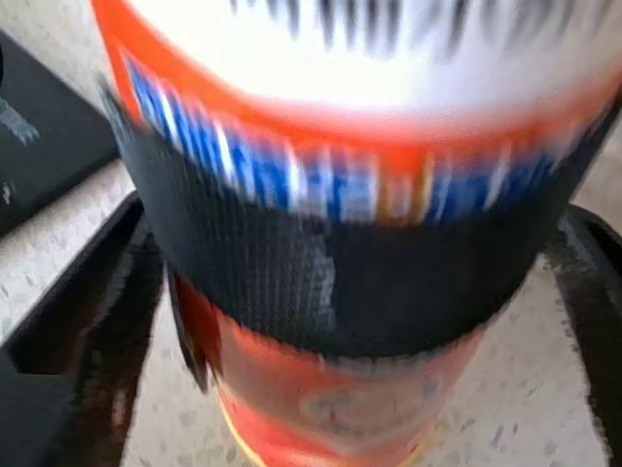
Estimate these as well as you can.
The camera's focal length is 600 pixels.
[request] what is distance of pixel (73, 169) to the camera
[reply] 8.1in
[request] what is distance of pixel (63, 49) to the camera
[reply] 9.8in
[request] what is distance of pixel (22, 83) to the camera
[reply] 9.1in
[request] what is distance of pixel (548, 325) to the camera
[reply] 7.2in
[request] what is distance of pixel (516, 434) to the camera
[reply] 6.4in
